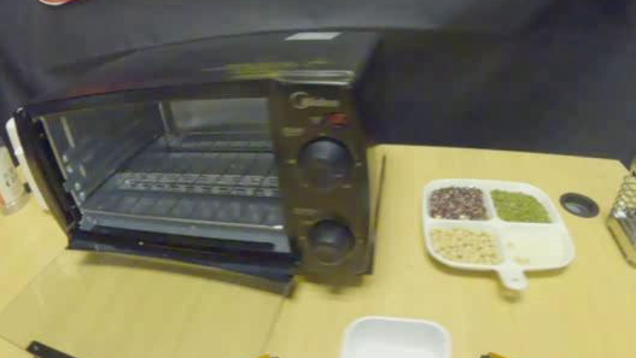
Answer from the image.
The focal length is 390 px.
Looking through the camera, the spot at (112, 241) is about 38 centimetres away.
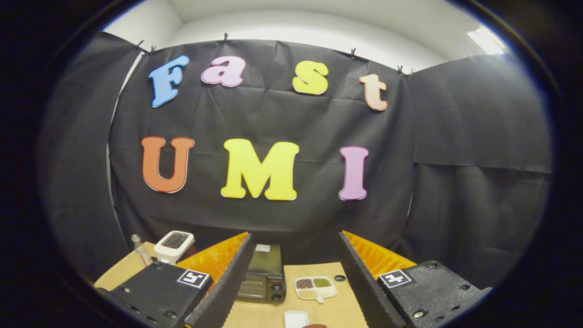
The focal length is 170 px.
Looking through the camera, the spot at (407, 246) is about 78 centimetres away.
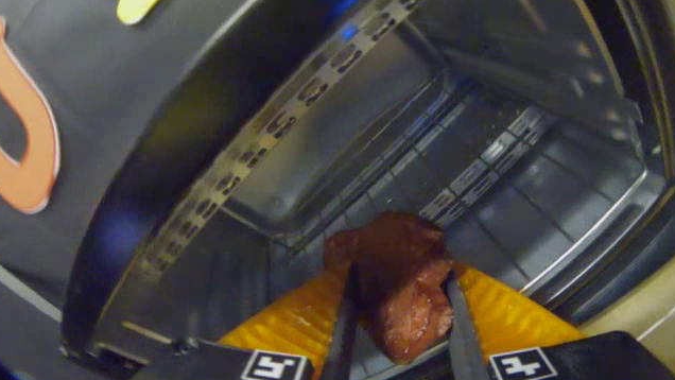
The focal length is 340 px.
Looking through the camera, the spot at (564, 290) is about 12 centimetres away.
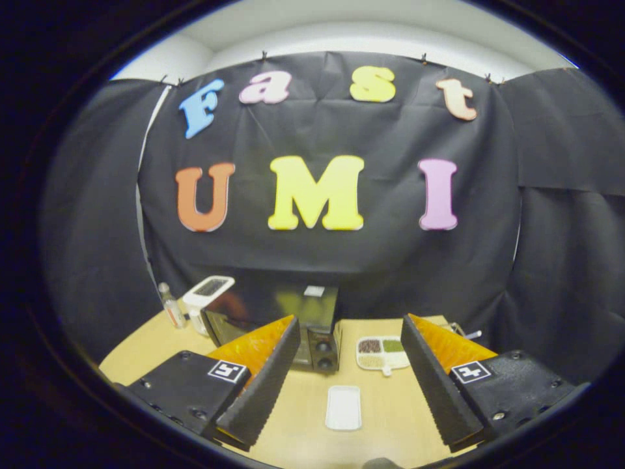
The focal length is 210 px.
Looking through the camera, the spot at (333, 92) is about 70 centimetres away.
